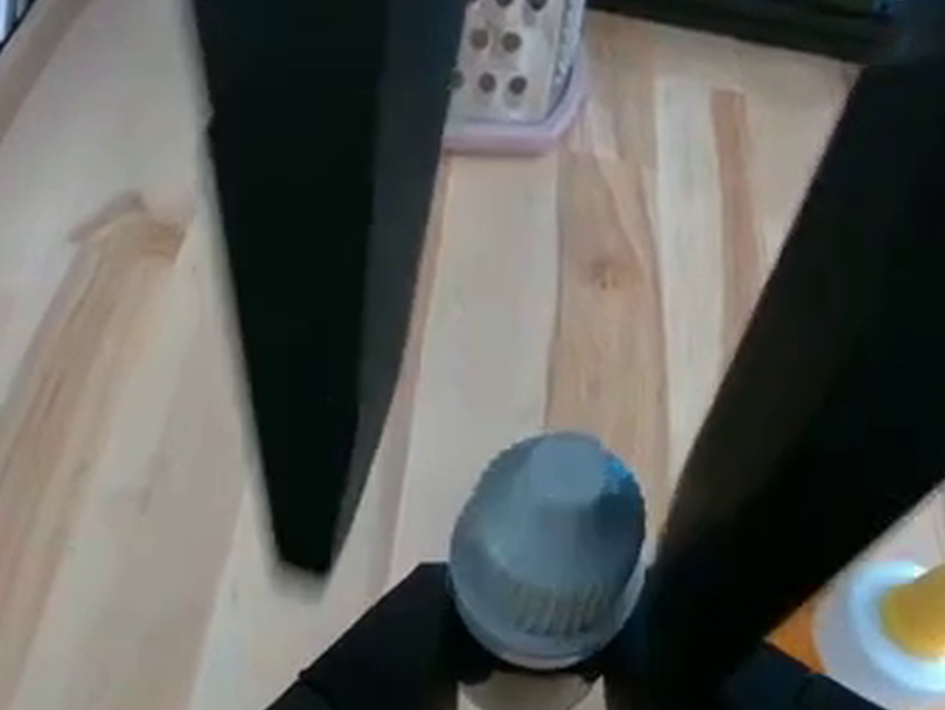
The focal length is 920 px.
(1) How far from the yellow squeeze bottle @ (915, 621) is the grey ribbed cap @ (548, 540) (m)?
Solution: 0.121
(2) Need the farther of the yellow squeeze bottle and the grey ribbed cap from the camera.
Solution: yellow squeeze bottle
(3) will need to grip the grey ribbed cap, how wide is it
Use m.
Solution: 0.016
